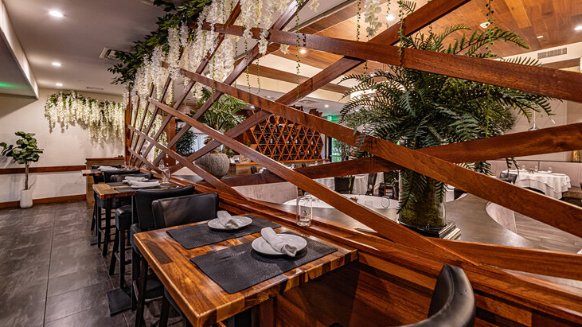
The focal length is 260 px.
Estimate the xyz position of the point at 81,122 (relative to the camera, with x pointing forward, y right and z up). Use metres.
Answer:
(8.10, -6.26, 1.23)

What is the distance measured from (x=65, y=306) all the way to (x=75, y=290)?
0.29m

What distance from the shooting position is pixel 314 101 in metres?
8.01

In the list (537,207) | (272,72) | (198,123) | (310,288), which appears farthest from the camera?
(272,72)

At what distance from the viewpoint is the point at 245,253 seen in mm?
1182

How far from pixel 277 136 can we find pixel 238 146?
6674 mm

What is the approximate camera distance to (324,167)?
156 cm

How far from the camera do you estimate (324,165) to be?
5.17 feet

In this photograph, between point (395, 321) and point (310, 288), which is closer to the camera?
point (395, 321)

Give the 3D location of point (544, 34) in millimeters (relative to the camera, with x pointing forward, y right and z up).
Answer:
(3758, 3860, 1958)

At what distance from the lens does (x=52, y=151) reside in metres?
7.73

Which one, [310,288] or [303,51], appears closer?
[310,288]

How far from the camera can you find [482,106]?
1.02 m

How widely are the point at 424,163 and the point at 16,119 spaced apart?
9.98 meters

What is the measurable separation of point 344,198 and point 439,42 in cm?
82

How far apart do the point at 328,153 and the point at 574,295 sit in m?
11.9

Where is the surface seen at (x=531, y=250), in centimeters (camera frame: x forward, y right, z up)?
(86, 82, -29)

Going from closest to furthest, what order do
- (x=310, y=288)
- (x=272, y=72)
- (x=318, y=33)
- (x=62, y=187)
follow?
(x=310, y=288), (x=318, y=33), (x=272, y=72), (x=62, y=187)

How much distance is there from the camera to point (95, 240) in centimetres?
414

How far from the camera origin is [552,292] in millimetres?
769

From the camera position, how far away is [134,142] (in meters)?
6.11

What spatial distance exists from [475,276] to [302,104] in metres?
8.23
